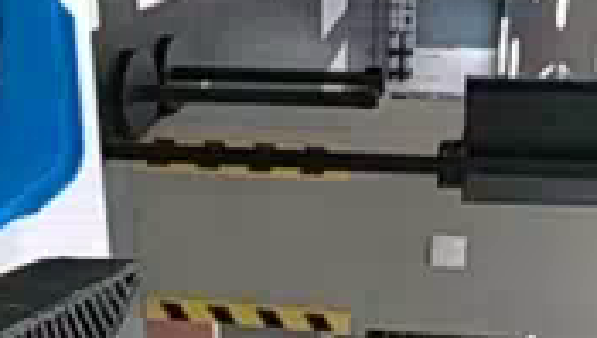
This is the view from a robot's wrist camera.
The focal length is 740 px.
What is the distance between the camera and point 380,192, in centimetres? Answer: Approximately 268.4 centimetres.
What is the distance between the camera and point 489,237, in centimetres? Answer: Approximately 266.8 centimetres.
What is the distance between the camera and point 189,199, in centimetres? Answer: Approximately 283.3 centimetres.
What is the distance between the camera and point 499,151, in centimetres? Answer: Approximately 179.4 centimetres.
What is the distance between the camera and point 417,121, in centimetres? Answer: Approximately 297.7 centimetres.
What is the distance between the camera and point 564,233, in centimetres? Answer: Approximately 260.8 centimetres.
